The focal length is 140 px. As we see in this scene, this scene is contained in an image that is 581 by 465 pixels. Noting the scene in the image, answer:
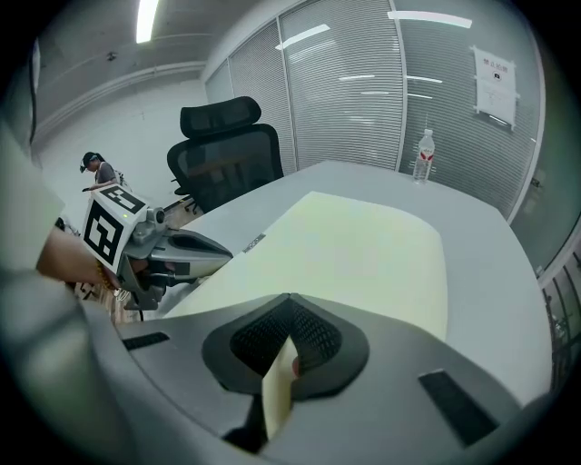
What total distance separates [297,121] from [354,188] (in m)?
1.276

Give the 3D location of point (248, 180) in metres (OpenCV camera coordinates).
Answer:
(-0.201, -0.228, 0.591)

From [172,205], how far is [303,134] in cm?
313.1

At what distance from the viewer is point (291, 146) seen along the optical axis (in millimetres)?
1453

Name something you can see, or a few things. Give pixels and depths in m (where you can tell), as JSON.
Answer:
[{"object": "black office chair", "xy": [227, 153], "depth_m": 0.492}, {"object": "cover", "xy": [363, 244]}, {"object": "water bottle", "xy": [423, 155]}]

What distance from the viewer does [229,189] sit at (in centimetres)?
54.3

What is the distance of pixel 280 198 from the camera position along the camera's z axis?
424 mm

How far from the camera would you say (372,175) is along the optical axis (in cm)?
53.3

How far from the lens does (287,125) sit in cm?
132.1

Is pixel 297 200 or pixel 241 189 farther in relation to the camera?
pixel 241 189

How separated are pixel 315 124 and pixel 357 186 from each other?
3.596 feet

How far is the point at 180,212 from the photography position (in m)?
2.470

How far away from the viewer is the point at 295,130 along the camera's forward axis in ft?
4.261

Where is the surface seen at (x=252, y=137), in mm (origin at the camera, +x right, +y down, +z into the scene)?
(-178, -417, 540)

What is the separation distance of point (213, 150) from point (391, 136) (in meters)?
1.160

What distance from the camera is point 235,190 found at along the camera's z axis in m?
0.564

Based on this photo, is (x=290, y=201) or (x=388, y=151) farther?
(x=388, y=151)

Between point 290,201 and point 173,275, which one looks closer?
point 173,275
